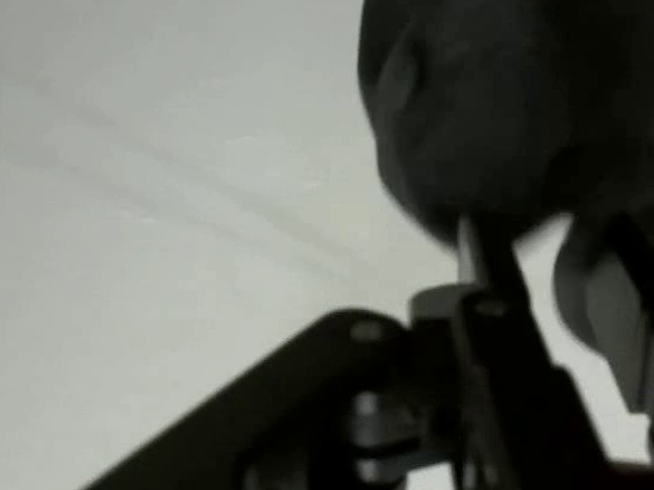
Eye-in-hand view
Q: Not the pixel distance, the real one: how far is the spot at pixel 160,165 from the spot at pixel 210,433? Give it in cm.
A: ~72.3 cm
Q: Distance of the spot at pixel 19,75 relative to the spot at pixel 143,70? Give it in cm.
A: ~13.2 cm
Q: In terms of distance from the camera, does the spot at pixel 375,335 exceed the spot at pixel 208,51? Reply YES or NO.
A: NO
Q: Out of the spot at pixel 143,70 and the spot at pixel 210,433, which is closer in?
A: The spot at pixel 210,433
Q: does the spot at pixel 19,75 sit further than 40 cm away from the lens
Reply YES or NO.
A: YES
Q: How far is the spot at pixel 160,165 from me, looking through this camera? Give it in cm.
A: ~80.7 cm
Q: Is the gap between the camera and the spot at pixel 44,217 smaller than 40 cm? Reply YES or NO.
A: NO
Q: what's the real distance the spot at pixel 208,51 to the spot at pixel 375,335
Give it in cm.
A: ~75.6 cm
